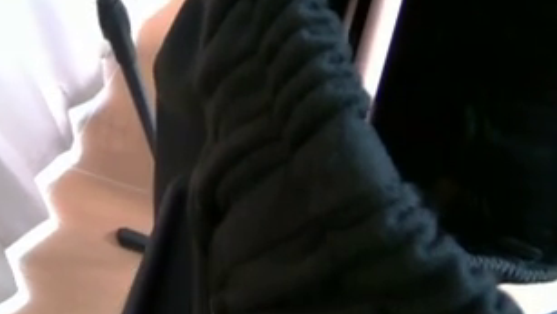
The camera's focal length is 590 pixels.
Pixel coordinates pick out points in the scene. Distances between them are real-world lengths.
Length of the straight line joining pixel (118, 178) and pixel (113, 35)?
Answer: Approx. 2.9 ft
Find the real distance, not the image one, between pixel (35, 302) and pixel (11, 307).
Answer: Approx. 0.2 ft
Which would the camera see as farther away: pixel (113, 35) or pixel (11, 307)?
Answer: Pixel (11, 307)
